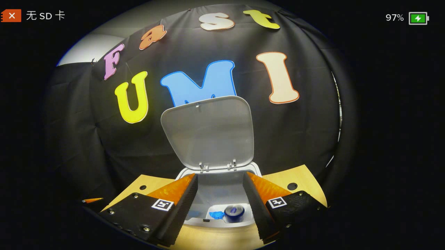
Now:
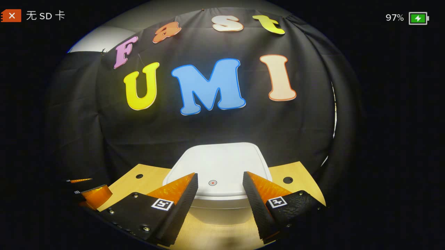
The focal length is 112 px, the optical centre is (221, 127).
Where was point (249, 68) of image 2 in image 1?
[245, 70]
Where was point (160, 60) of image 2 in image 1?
[147, 69]
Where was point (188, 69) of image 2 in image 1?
[178, 76]
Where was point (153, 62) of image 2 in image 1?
[141, 71]
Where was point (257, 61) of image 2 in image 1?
[253, 61]
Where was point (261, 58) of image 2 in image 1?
[258, 57]
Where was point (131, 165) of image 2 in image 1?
[134, 176]
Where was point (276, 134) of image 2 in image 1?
[280, 139]
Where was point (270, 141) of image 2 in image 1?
[274, 147]
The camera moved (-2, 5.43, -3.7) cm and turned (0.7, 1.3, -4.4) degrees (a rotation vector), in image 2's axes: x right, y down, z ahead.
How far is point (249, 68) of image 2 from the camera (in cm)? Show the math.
Match in image 1: (245, 70)
Lens distortion: too large to triangulate
Depth by eye: about 45.9 cm
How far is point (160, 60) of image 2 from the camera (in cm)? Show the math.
Match in image 1: (147, 69)
Lens distortion: too large to triangulate
Depth by eye: about 43.4 cm
